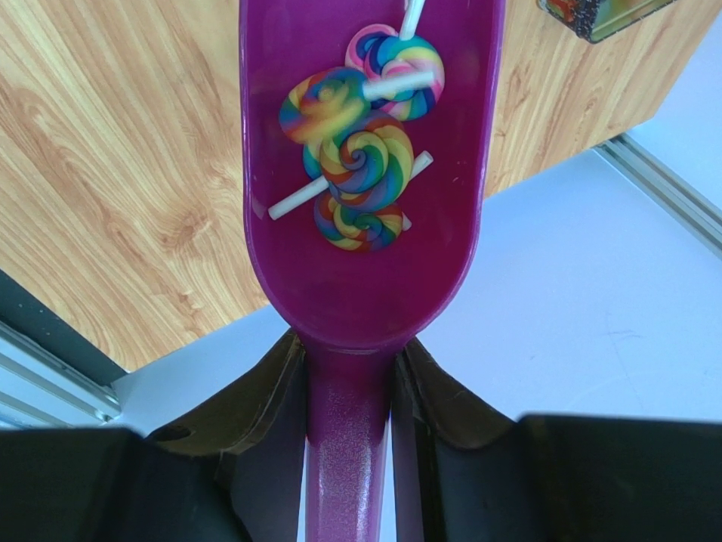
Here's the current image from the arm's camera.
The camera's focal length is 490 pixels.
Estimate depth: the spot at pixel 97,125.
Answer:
26.5 centimeters
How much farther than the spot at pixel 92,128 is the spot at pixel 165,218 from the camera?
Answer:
7.9 centimeters
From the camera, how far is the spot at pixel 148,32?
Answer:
24.2 centimeters
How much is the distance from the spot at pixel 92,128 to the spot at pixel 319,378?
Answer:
22.6 centimeters
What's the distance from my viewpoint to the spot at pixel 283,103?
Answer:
11.1 centimeters
